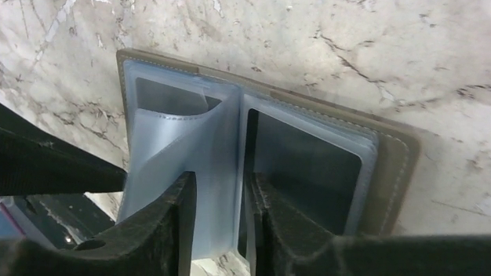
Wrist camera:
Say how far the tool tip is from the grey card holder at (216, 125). 2.3 cm
